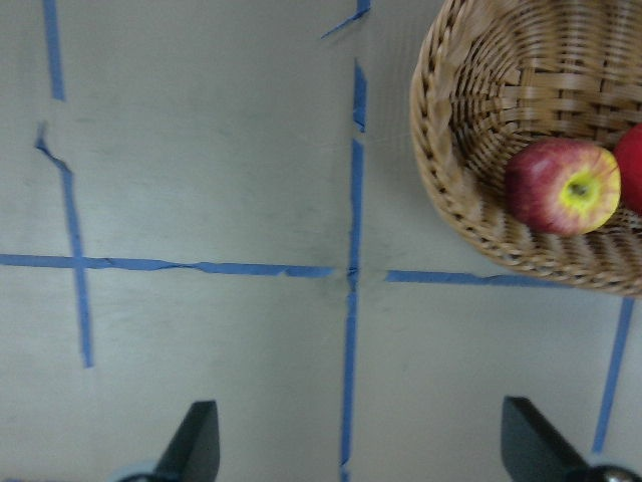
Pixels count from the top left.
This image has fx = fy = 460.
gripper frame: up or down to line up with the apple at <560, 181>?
up
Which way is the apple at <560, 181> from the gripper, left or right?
right
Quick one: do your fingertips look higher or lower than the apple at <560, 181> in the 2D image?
lower
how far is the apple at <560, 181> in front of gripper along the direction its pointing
15.8 cm
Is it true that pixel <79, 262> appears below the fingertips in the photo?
no
